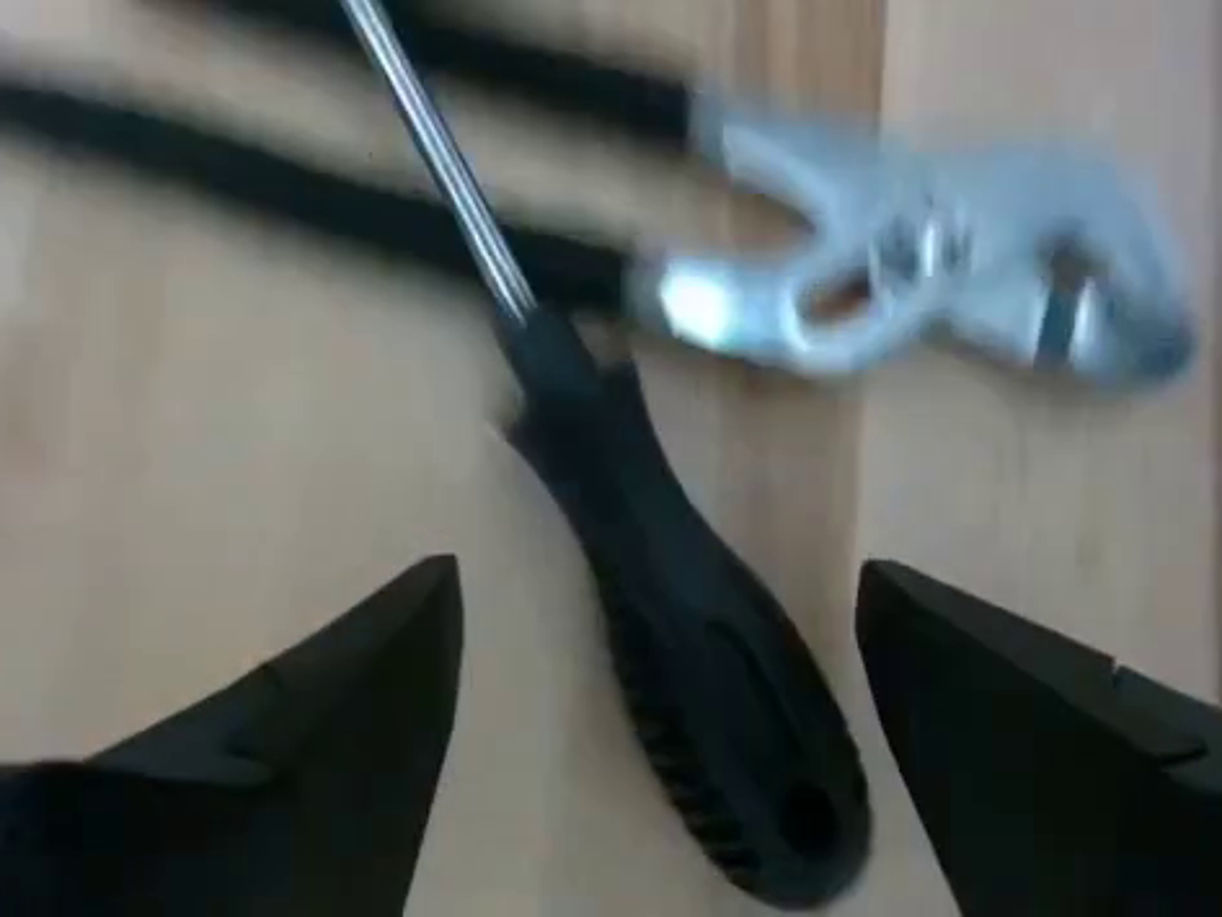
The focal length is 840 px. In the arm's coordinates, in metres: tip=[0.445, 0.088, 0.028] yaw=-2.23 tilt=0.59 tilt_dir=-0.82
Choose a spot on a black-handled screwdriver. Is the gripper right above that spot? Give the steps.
Black-handled screwdriver: pixel (654, 595)
Spot straight below the gripper: (662, 599)
Gap right in the image ≈ -0.001 m
Gap up in the image ≈ 0.001 m
Image right, in the arm's axes = (cos(yaw), sin(yaw)) = (cos(-2.23), sin(-2.23)) = (-0.612, -0.790)
Image up, in the arm's axes = (-sin(yaw), cos(yaw)) = (0.790, -0.612)
Move = gap right · image right + gap up · image up = -0.001 · (-0.612, -0.790) + 0.001 · (0.790, -0.612) = (0.001, 0.000) m
Target = tip + move = (0.445, 0.088) + (0.001, 0.000) = (0.446, 0.088) m
Length of the move = √(0.001² + 0.000²) = 0.001 m
Lined up (within 0.02 m)? 0.001 < 0.02, so yes
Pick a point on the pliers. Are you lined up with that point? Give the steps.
Pliers: pixel (918, 259)
Spot straight below the gripper: (662, 599)
Gap right in the image ≈ 0.046 m
Gap up in the image ≈ 0.057 m
Image right, in the arm's axes = (cos(yaw), sin(yaw)) = (cos(-2.23), sin(-2.23)) = (-0.612, -0.790)
Image up, in the arm's axes = (-sin(yaw), cos(yaw)) = (0.790, -0.612)
Move = gap right · image right + gap up · image up = 0.046 · (-0.612, -0.790) + 0.057 · (0.790, -0.612) = (0.017, -0.071) m
Target = tip + move = (0.445, 0.088) + (0.017, -0.071) = (0.462, 0.017) m
Length of the move = √(0.017² + (-0.071)²) = 0.073 m
Lined up (within 0.02 m)? 0.073 ≥ 0.02, so no
